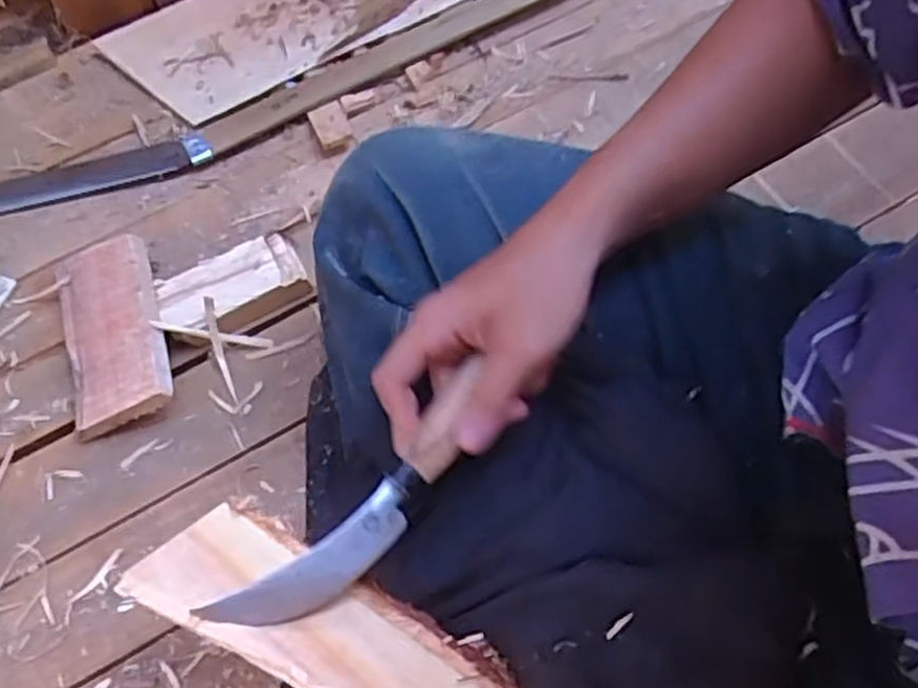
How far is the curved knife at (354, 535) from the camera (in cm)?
39.9
